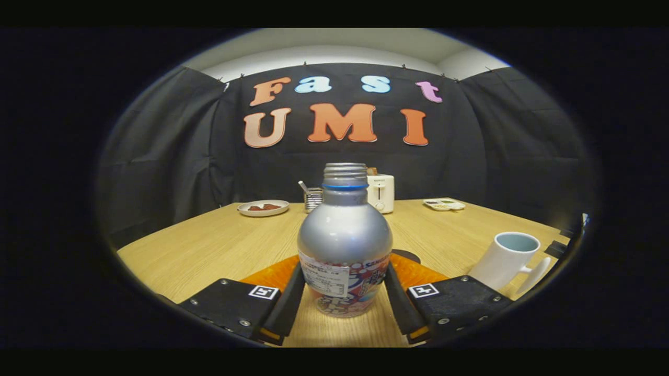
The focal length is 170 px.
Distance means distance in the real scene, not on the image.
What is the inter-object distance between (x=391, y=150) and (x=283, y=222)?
1.868 feet

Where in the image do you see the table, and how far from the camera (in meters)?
(209,245), 0.271 meters

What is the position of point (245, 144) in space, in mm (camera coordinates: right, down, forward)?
(-470, -294, 751)

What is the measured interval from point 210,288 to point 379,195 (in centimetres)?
48.9

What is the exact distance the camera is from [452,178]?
70.9 centimetres

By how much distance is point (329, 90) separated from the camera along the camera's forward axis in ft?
2.232

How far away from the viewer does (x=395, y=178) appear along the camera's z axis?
736 mm

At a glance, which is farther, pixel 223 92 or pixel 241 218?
pixel 223 92

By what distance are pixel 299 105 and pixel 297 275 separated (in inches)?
32.73

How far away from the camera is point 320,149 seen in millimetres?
736

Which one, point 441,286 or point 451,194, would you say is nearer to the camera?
point 441,286

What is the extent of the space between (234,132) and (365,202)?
3.086 feet

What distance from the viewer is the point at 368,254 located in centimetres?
9.1

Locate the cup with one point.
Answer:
(509,258)

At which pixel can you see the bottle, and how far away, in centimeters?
(345,245), 9.0 centimeters

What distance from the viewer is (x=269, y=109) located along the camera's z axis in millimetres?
711

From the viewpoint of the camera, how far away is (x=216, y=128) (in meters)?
0.709

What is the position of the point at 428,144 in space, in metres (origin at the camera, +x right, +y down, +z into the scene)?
(0.428, -0.274, 0.695)

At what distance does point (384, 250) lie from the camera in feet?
0.317

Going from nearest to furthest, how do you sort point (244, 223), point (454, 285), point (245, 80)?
point (454, 285) → point (244, 223) → point (245, 80)
